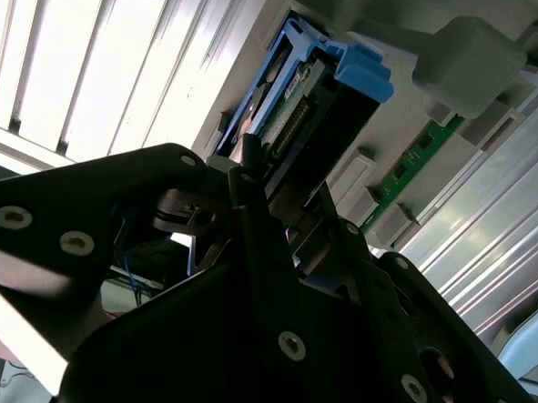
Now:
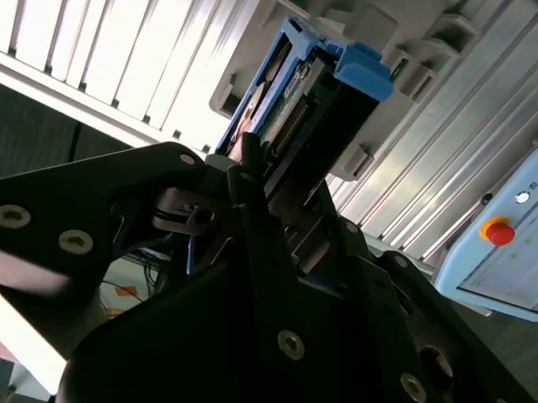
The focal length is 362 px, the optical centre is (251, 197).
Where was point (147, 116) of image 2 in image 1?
hidden
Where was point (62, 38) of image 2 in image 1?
out of view
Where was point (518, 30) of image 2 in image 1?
out of view
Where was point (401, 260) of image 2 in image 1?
on the gripper
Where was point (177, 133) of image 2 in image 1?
hidden
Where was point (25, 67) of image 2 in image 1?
out of view
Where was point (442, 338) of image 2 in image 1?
on the gripper
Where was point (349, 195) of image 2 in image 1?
hidden
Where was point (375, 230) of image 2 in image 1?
hidden
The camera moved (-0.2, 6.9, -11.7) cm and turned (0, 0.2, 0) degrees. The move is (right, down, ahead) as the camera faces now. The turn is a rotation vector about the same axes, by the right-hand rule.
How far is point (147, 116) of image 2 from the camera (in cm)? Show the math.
Same point in image 1: hidden, so can't triangulate
Estimated depth ≈ 43.4 cm
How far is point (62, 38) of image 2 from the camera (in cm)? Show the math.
Same point in image 1: out of view, so can't triangulate
Estimated depth ≈ 38.7 cm
